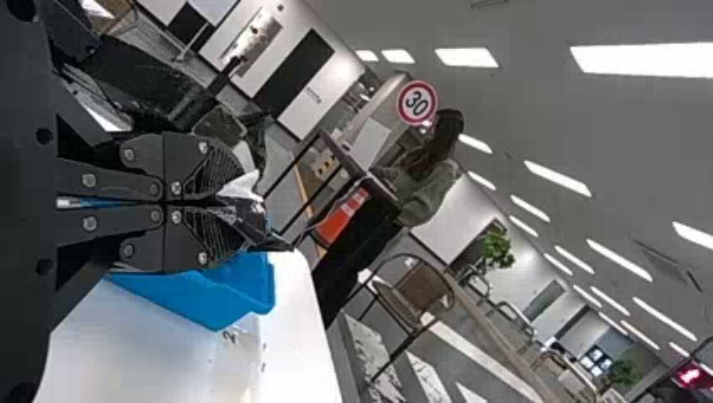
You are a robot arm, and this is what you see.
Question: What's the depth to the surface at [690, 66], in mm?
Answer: ~2199 millimeters.

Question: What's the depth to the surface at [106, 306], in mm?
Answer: ~347 millimeters.

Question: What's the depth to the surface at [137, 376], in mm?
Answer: ~314 millimeters.

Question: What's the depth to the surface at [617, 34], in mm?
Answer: ~2537 millimeters.

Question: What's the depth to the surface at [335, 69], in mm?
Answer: ~6932 millimeters.

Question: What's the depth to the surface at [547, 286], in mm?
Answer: ~7929 millimeters.

